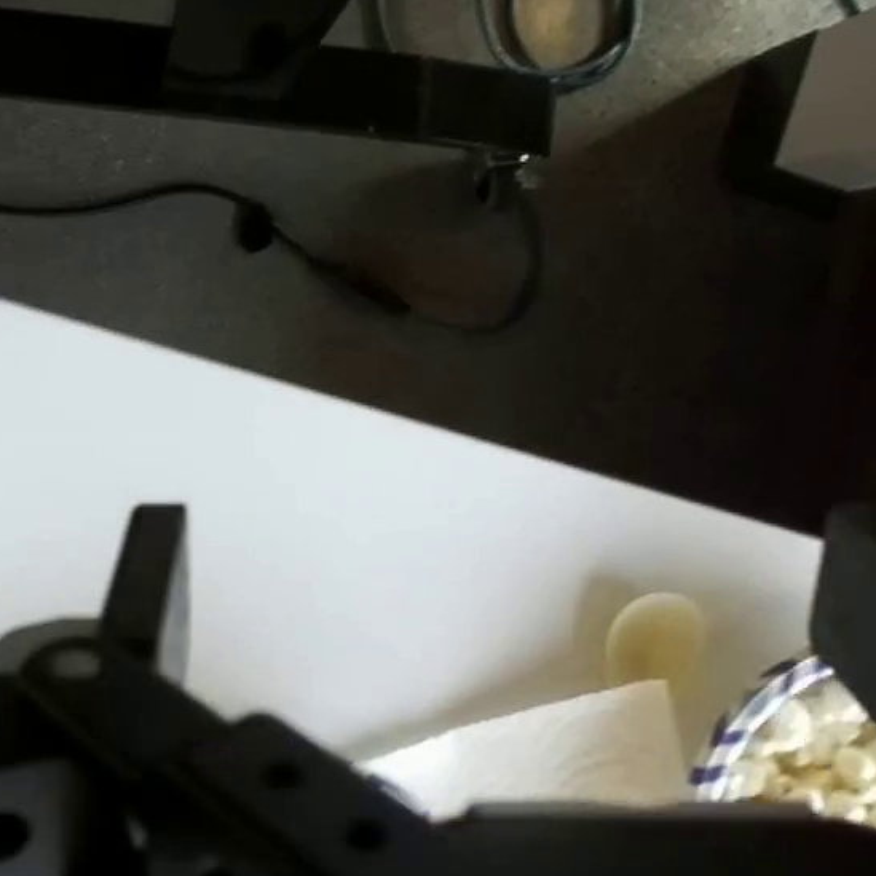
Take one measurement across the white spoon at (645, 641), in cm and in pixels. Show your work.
True size: about 3.8 cm
Edge pixels: (608, 629), (699, 658)
Apparent size = sqrt((699 - 608)^2 + (658 - 629)^2) = 96 px
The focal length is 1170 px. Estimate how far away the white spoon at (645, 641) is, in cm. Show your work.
Depth = focal length * true size / apparent size = 1170 * 3.8 / 96 = 46.3 cm
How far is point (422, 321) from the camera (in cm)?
117.5
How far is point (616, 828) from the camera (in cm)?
9.5
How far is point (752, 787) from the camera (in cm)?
42.7
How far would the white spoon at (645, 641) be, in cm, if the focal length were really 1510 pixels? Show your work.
Depth = focal length * true size / apparent size = 1510 * 3.8 / 96 = 59.8 cm
